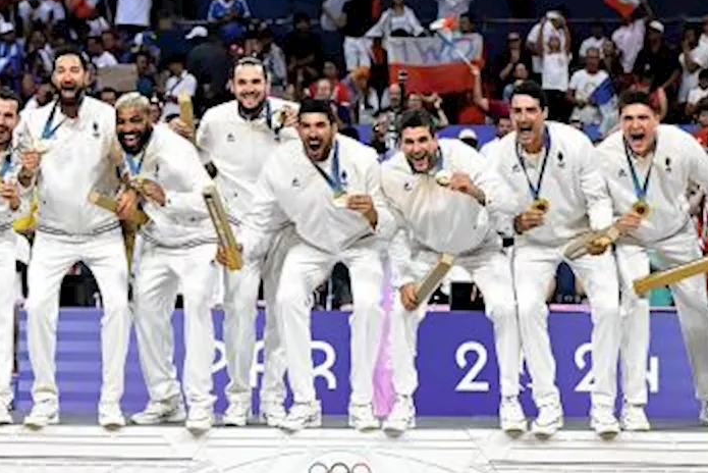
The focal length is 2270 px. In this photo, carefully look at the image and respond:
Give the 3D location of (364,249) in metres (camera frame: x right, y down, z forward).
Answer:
(0.07, 0.09, 16.17)

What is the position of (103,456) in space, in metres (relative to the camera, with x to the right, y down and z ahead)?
(-1.76, 1.54, 15.97)

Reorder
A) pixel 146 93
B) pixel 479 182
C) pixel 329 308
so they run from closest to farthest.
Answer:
pixel 479 182 → pixel 329 308 → pixel 146 93

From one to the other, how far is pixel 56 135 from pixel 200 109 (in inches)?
272

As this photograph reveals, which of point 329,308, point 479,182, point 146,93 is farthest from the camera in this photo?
point 146,93

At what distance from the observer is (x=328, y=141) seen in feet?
52.0

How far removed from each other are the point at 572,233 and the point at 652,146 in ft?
2.75

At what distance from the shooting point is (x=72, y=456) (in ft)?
52.5

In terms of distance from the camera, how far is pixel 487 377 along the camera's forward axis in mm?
17228

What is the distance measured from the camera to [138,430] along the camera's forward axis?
633 inches

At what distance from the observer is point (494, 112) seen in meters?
23.6

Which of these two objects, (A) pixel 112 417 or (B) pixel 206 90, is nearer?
(A) pixel 112 417

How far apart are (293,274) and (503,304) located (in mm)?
1490

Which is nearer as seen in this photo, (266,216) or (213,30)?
(266,216)

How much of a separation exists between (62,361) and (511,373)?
3595mm

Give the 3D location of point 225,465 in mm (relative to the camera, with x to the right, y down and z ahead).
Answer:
(-897, 1597, 15877)

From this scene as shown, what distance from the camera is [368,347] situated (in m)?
16.0

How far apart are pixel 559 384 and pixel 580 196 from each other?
1.78 metres

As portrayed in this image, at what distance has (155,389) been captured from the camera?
1647 cm

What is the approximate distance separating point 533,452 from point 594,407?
53 cm

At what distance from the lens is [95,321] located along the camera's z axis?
17.2m

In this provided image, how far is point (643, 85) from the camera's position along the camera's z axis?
23.6m

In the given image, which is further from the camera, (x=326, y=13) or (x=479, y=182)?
(x=326, y=13)
